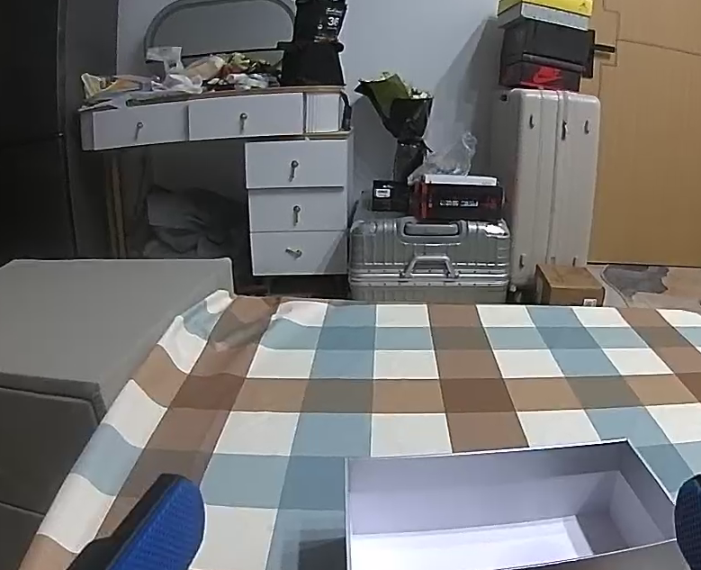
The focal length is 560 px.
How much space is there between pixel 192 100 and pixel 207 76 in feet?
0.49

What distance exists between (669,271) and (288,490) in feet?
7.77

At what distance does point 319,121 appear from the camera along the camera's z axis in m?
1.77

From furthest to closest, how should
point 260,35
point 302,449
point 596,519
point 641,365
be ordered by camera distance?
1. point 260,35
2. point 641,365
3. point 302,449
4. point 596,519

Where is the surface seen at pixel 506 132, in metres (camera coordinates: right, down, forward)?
(0.532, -0.542, 1.846)

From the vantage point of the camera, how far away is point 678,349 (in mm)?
567

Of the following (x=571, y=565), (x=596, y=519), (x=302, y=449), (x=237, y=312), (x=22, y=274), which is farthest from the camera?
(x=22, y=274)

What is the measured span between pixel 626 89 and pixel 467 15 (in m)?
0.75

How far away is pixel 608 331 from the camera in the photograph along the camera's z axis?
620 millimetres

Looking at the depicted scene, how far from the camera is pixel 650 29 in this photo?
1.95 m

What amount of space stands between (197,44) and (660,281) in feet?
7.11

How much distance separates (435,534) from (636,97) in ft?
7.53

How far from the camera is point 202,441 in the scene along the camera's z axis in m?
0.44

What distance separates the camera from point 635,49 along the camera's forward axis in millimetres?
1987

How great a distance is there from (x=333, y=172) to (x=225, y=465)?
1481 mm

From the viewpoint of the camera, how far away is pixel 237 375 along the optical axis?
0.55 metres

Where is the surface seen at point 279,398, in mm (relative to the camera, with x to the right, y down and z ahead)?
(-67, 104, 504)

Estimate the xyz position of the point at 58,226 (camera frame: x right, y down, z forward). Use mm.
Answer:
(-1093, -229, 1856)

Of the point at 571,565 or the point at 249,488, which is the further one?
the point at 249,488

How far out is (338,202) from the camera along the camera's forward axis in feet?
6.01

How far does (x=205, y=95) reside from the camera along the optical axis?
1.75 m

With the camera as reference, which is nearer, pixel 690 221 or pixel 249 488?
pixel 249 488

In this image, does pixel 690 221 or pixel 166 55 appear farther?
pixel 690 221
